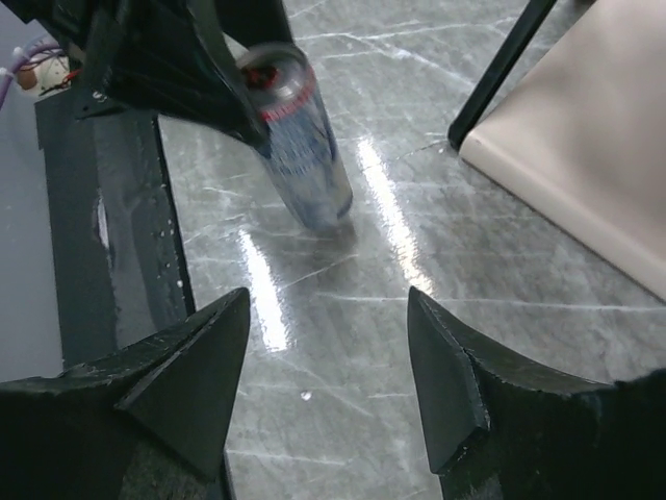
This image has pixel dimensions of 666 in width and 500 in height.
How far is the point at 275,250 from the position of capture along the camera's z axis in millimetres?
366

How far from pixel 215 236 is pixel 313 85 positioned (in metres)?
0.20

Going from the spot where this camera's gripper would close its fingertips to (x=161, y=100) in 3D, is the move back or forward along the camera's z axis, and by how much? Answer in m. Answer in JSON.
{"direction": "forward", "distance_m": 0.044}

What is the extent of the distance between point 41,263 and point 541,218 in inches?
18.14

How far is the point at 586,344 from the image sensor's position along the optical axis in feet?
1.02

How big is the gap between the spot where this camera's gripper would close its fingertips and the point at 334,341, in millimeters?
194

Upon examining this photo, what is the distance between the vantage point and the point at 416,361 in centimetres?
12.6

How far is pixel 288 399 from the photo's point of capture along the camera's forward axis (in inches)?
12.74

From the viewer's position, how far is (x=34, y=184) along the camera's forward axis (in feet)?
1.37

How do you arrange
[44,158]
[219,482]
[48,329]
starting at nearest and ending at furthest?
[219,482] → [48,329] → [44,158]

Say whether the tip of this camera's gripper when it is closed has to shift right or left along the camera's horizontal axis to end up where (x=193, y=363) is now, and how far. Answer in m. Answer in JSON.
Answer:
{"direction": "left", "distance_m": 0.029}

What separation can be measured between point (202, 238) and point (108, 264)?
9.0 cm

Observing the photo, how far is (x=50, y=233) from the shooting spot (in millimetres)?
395

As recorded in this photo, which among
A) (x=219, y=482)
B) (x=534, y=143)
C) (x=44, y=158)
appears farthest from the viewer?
(x=44, y=158)

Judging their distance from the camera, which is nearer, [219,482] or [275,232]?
[219,482]

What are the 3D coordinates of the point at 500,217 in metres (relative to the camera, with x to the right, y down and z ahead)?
(0.137, -0.026, 0.351)

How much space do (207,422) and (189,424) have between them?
0.01 m

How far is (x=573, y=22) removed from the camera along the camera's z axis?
1.331 ft

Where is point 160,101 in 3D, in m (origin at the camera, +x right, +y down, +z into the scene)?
(-0.086, -0.070, 0.193)

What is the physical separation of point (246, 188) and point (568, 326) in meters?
0.30

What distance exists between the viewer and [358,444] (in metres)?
0.31

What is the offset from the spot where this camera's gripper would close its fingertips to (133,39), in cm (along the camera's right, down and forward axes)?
(-7.8, -10.2, 1.3)

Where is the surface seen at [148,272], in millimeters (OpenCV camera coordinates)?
(-175, 22, 371)

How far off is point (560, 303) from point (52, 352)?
17.06 inches

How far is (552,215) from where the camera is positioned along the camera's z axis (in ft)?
1.09

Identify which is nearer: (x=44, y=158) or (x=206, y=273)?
(x=206, y=273)
